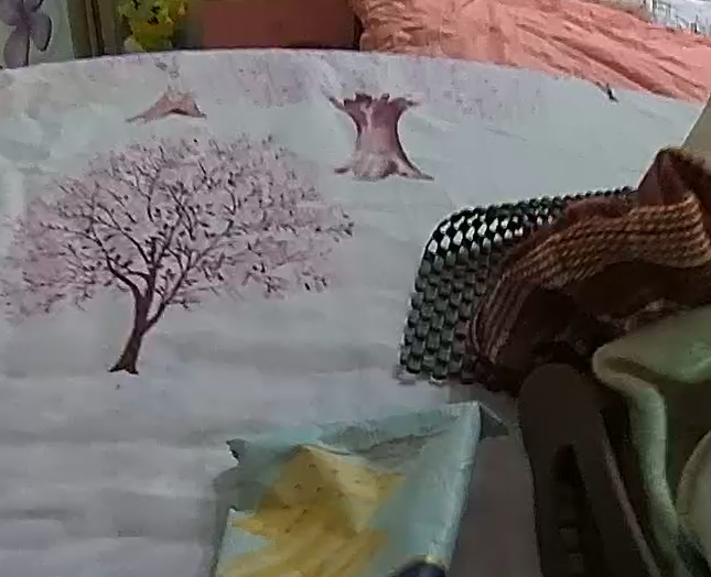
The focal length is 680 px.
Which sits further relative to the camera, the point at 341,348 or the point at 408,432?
the point at 341,348

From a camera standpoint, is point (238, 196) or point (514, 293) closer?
point (514, 293)

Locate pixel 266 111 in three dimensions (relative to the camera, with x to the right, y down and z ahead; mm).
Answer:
(-43, -91, 334)

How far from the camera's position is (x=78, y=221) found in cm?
24.6

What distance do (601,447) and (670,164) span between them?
0.069m

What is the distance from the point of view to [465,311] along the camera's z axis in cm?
21.2

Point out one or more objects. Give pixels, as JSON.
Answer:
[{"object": "black mesh basket", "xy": [464, 293]}]

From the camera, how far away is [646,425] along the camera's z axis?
133mm

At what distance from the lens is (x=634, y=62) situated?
1488 millimetres

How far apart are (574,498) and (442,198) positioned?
15.7 cm

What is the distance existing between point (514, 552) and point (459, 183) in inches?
6.92

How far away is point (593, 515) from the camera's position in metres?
0.131

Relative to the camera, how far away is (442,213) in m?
0.265

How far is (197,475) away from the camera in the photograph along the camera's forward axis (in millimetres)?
157

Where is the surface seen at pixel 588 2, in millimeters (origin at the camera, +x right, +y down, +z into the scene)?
(701, -904, 1857)

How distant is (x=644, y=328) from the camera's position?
14.8 cm

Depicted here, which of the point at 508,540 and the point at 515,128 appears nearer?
the point at 508,540
